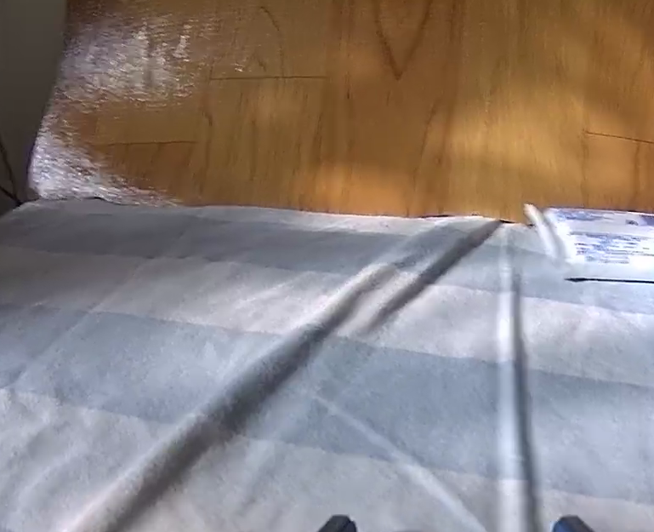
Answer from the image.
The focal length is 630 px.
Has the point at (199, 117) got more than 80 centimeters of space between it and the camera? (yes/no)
No.
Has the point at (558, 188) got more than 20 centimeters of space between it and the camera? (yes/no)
Yes.
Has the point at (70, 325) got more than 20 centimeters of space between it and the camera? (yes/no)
Yes.
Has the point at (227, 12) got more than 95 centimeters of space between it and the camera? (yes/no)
No.
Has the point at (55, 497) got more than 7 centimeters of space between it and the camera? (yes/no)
Yes.
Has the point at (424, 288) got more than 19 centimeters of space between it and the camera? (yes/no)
Yes.
